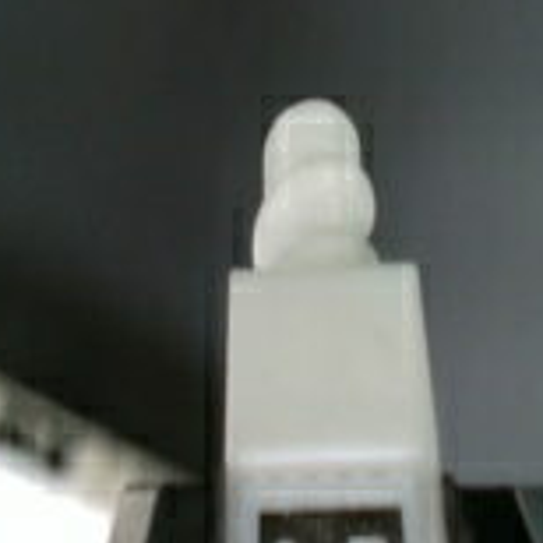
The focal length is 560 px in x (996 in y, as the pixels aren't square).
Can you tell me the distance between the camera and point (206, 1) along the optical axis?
0.570 feet

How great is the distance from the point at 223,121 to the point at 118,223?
3.8 centimetres

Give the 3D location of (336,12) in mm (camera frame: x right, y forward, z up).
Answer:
(21, 175, 47)

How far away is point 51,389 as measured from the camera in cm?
18.2

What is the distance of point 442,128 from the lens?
0.590 ft

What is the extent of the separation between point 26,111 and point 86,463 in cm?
6.5

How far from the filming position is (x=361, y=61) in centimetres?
17.7

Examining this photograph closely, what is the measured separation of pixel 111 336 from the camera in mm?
182

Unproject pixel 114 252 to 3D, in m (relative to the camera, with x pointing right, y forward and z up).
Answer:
(-0.050, 0.180, 0.004)

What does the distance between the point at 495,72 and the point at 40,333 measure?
6.07 inches

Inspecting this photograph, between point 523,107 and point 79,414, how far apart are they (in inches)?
6.11

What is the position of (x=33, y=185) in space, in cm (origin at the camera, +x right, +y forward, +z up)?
(-7.4, 17.8, 1.5)

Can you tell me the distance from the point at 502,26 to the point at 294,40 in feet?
0.22

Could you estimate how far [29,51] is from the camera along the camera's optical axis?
0.571ft

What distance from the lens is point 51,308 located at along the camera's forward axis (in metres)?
0.18

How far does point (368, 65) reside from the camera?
0.581 feet

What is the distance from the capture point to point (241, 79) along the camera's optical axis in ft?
0.58

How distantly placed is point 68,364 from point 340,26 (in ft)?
0.35
